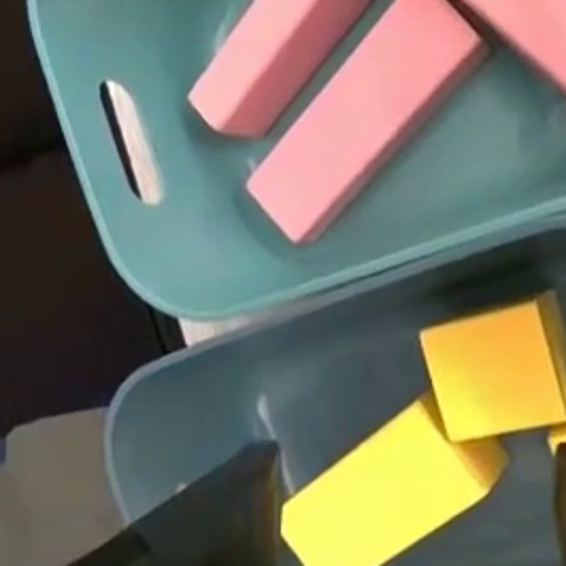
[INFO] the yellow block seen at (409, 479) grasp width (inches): 1.1
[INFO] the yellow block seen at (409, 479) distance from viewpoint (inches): 7.1
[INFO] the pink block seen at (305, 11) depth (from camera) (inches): 6.8
